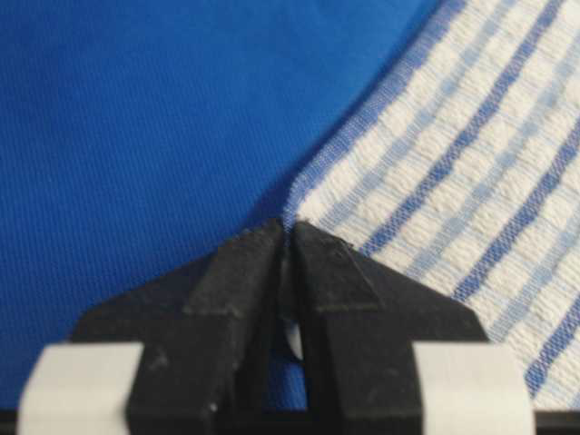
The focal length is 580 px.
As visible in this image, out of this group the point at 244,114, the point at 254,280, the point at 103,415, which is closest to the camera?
the point at 103,415

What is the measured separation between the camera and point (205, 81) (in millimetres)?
171

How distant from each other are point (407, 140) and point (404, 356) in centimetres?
11.3

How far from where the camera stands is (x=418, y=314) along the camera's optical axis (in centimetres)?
9.2

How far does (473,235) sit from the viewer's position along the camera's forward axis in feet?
0.59

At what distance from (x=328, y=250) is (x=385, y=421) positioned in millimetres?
61

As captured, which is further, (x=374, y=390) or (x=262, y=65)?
(x=262, y=65)

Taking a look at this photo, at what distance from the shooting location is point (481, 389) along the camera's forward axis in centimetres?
7.3

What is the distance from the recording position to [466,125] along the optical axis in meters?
0.19

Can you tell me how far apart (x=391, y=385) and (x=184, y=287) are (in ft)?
0.14

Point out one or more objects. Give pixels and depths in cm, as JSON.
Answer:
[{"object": "towel", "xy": [472, 163], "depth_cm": 18.5}]

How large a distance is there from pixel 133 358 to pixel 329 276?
4.5cm

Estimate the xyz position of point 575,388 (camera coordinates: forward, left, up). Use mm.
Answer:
(172, -85, -51)

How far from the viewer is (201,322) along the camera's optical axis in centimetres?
9.1

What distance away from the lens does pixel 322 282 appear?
11.1 cm

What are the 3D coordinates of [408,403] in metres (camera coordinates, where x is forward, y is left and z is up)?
(0.073, -0.015, -0.023)

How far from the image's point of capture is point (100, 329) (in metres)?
0.09

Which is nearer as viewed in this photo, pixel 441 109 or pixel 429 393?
pixel 429 393
